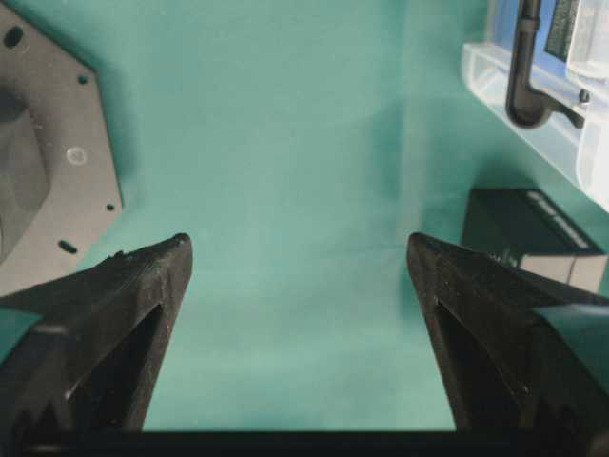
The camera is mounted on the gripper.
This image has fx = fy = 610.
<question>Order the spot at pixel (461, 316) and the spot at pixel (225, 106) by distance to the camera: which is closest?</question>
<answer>The spot at pixel (461, 316)</answer>
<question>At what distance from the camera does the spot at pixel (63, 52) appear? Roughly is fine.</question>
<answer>34 centimeters</answer>
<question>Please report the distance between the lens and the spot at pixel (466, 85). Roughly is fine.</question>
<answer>38 centimeters</answer>
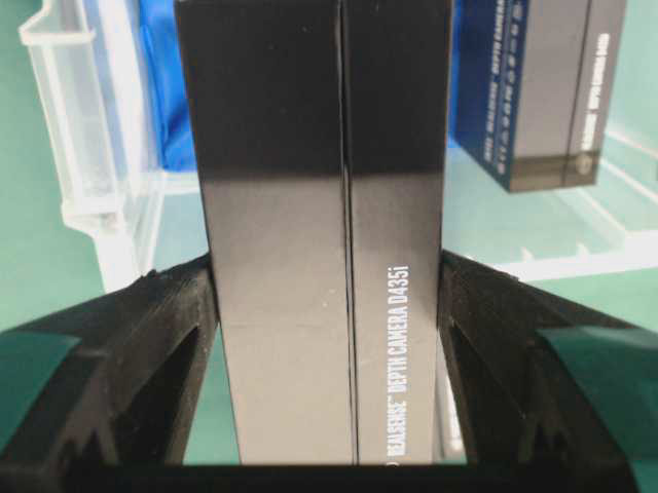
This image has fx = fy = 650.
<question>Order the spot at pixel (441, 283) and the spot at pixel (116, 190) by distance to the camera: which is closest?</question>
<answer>The spot at pixel (441, 283)</answer>
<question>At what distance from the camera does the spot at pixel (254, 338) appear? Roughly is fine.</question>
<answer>16 centimeters</answer>
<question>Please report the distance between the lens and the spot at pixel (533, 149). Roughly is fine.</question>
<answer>36 centimeters</answer>
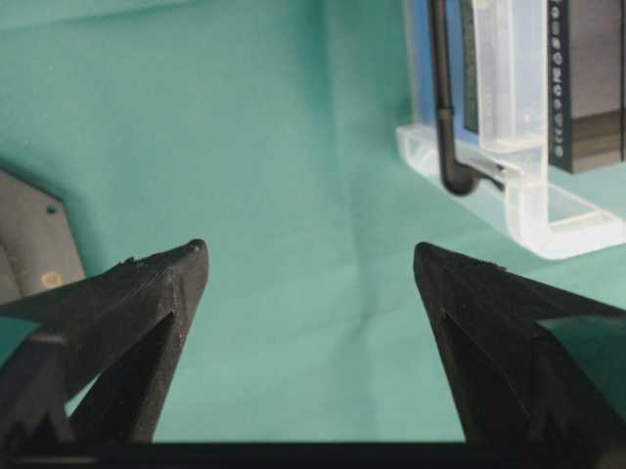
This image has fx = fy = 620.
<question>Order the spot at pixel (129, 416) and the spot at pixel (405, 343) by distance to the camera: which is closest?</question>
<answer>The spot at pixel (129, 416)</answer>
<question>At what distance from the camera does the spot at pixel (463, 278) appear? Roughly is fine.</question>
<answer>12 centimeters</answer>
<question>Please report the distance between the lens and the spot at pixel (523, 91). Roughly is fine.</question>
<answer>26 centimeters</answer>
